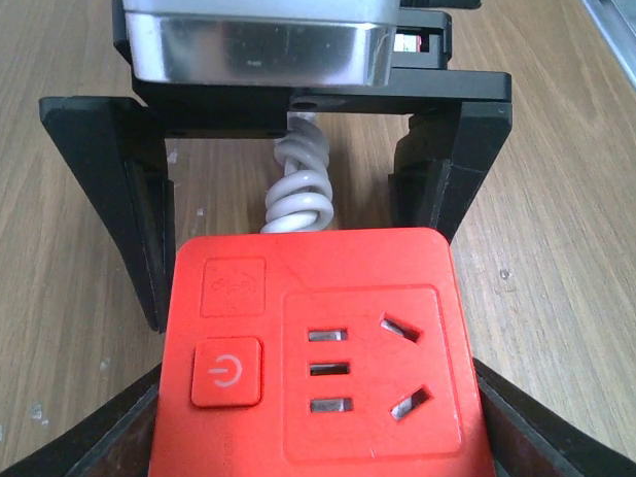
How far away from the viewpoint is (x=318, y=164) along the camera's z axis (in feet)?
0.51

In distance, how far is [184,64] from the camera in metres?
0.07

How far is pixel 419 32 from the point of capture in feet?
0.39

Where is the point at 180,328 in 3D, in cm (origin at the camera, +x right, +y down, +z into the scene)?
(-2.7, 1.7, 7.8)

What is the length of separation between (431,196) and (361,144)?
0.09 m

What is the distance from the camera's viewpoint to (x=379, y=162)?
20.7 centimetres

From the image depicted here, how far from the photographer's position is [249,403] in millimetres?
70

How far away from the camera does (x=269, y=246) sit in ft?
0.28

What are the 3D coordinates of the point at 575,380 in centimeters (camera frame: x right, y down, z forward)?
(10.2, 5.6, 15.7)

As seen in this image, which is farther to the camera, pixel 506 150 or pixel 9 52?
pixel 9 52

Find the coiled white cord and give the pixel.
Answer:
(297, 190)

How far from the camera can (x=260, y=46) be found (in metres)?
0.06

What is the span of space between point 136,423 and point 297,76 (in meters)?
0.06

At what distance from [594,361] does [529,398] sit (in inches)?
4.66

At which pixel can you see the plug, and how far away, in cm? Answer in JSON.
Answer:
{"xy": [312, 360], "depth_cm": 7.5}

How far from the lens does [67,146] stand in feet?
0.36

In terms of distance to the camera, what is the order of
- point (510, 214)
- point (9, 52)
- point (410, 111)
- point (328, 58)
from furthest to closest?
point (9, 52)
point (510, 214)
point (410, 111)
point (328, 58)

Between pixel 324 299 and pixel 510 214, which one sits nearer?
pixel 324 299

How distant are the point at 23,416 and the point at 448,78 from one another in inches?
7.77
